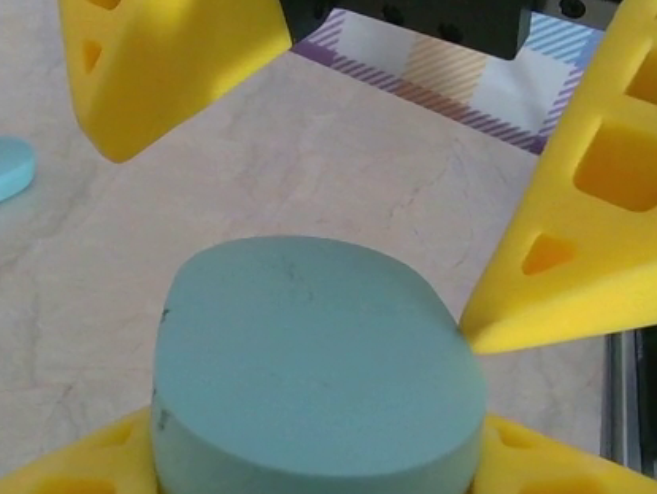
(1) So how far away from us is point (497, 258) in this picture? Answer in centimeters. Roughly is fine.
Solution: 8
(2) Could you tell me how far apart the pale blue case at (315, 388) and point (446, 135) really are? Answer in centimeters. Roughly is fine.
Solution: 60
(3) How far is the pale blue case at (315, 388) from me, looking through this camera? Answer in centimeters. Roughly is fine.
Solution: 7
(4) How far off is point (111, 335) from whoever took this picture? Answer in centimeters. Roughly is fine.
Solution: 35
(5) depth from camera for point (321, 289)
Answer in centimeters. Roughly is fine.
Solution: 8
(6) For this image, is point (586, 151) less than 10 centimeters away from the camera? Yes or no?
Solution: yes
